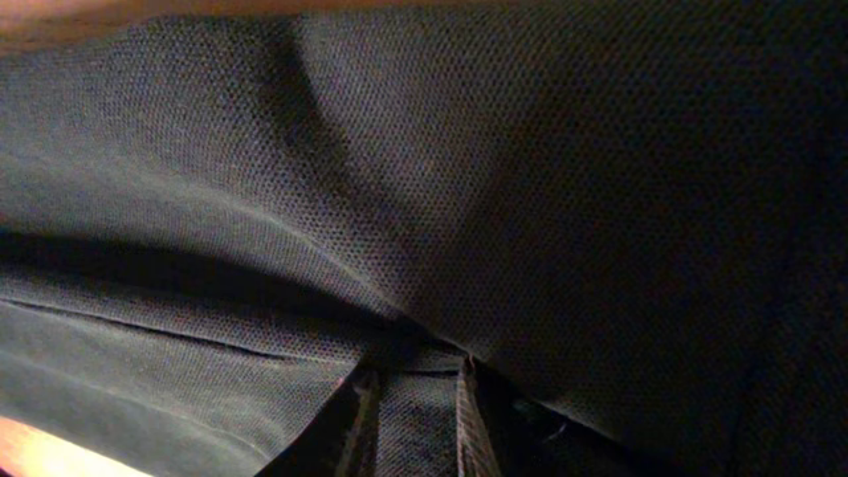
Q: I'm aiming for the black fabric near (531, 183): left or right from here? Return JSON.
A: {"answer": "right"}
